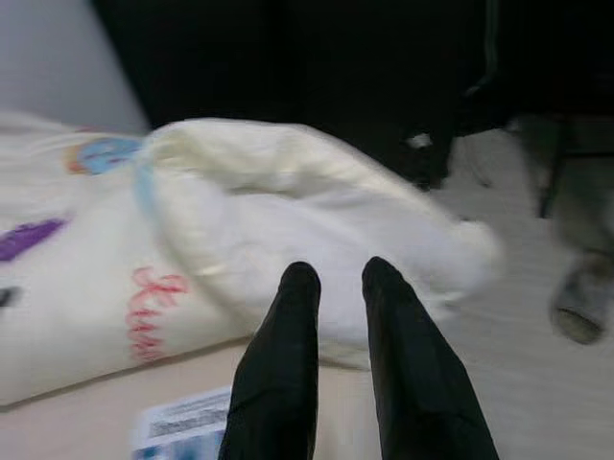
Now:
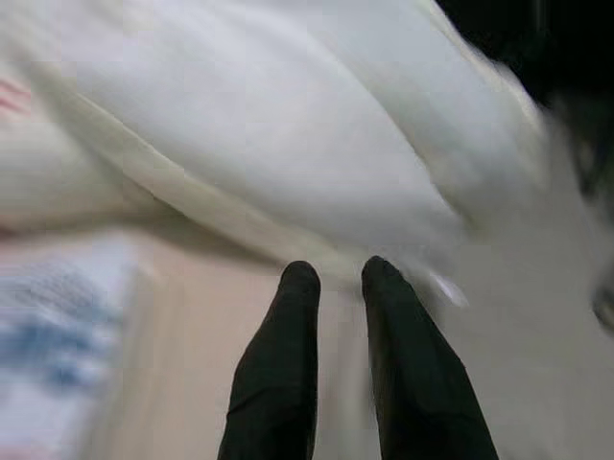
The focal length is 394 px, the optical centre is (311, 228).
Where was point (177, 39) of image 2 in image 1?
[262, 255]
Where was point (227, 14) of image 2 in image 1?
[283, 223]
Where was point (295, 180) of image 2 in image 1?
[340, 328]
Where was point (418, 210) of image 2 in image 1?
hidden
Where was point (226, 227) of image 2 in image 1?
hidden
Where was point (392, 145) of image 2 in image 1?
hidden
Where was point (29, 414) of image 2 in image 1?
out of view
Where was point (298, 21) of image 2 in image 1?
[327, 220]
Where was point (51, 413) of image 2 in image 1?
out of view
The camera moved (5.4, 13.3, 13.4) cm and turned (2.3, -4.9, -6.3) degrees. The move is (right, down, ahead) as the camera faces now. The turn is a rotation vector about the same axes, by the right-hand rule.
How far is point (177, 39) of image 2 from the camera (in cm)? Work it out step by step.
Same point in image 1: (262, 255)
Lens distortion: small
With the camera's turn undone = (262, 255) rotated by (-2.3, 4.9, 6.3) degrees = (292, 267)
Parallax in y = 267 − 39 = 228 px
Pixels from centre = 267 − 228 = 39 px
Depth = (focal length × move down − pixels from centre × move ahead) / parallax = (394 × 13.3 − 39 × 13.4) / 228 = (5240.2 − 522.6) / 228 = 4717.6 / 228 = 20.7 cm
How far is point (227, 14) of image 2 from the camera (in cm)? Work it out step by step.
Same point in image 1: (283, 223)
Lens distortion: small
With the camera's turn undone = (283, 223) rotated by (-2.3, 4.9, 6.3) degrees = (317, 238)
Parallax in y = 238 − 14 = 224 px
Pixels from centre = 238 − 228 = 10 px
Depth = (focal length × move down − pixels from centre × move ahead) / parallax = (394 × 13.3 − 10 × 13.4) / 224 = (5240.2 − 134) / 224 = 5106.2 / 224 = 22.8 cm
